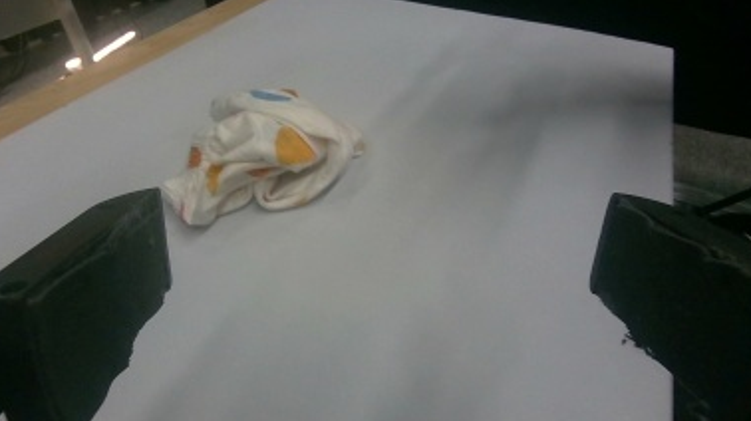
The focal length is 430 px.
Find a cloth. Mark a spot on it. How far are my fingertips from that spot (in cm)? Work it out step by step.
Where the fingertips would meet: at (376, 219), depth ≈ 11.4 cm
Cloth: at (259, 155), depth ≈ 27.6 cm
Ahead = object depth - fingertip depth = 27.6 - 11.4 = 16.2 cm
Right of the fingertips ≈ -6.1 cm
Down from the fingertips ≈ -3.0 cm
Distance = √(ahead² + right² + down²) = √(16.2² + (-6.1)² + (-3.0)²) = 17.6 cm
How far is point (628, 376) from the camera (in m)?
0.21
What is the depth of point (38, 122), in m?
0.39
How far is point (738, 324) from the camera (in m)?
0.06
